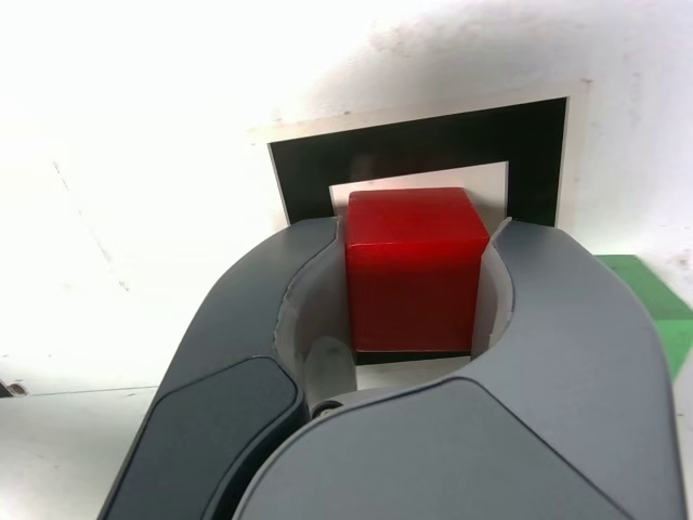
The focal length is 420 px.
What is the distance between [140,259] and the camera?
17.1 centimetres

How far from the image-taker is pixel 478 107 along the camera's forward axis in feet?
0.44

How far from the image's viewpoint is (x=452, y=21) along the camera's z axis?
12.2cm

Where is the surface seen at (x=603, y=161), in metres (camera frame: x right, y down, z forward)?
(0.088, -0.033, 0.141)

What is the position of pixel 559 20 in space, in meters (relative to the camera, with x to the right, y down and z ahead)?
(0.062, -0.069, 0.121)

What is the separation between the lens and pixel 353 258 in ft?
0.37

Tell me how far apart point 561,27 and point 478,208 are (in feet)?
0.20

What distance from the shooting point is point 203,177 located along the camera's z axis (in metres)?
0.15

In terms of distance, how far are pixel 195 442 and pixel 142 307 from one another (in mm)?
139

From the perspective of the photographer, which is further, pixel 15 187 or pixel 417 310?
pixel 15 187

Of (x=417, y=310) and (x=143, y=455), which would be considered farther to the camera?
(x=417, y=310)

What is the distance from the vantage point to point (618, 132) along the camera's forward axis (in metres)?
0.14

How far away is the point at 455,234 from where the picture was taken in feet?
0.37

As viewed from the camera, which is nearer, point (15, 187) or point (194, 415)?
point (194, 415)

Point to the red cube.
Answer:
(414, 265)

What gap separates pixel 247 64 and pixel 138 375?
0.516ft

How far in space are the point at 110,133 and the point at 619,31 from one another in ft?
0.54

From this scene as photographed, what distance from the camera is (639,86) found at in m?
0.13
